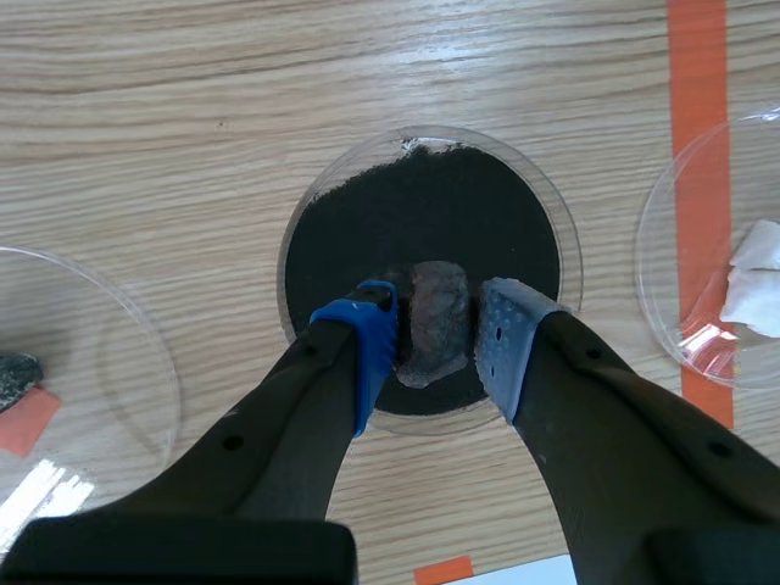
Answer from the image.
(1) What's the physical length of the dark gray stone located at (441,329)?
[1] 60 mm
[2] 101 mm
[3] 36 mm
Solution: 3
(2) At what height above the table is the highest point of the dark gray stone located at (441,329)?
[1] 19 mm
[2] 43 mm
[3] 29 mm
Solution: 1
